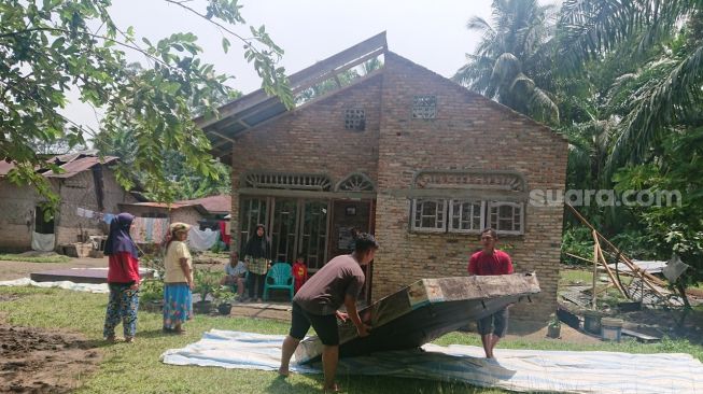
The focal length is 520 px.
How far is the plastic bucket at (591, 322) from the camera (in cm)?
871.9
